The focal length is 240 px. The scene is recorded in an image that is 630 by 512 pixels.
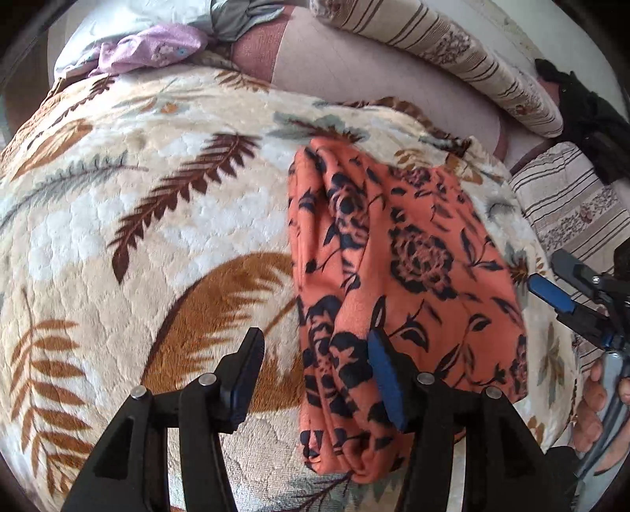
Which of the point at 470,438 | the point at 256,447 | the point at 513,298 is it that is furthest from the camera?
the point at 513,298

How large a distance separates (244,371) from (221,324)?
0.237ft

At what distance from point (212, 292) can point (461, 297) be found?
0.182 metres

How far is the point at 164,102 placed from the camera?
0.245 meters

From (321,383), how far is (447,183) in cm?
25.9

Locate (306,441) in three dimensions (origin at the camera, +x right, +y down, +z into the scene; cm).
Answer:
(-0.4, 9.7, 11.3)

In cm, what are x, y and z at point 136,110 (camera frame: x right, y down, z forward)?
(-26.1, -23.5, 22.2)

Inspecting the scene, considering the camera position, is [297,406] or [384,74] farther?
[384,74]

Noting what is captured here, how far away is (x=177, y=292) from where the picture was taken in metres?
0.143

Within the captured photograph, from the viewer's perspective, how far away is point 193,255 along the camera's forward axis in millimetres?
160

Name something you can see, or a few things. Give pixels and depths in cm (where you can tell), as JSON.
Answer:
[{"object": "leaf-patterned blanket", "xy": [158, 221], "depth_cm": 16.3}, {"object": "striped bolster", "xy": [453, 59]}]

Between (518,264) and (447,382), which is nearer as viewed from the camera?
(447,382)

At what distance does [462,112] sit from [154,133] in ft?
2.089

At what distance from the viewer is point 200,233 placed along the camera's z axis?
17.0cm

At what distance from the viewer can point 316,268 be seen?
5.92 inches

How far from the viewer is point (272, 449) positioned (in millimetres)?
111

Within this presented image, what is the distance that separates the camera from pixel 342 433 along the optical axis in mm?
94

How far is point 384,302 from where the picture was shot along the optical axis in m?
0.127
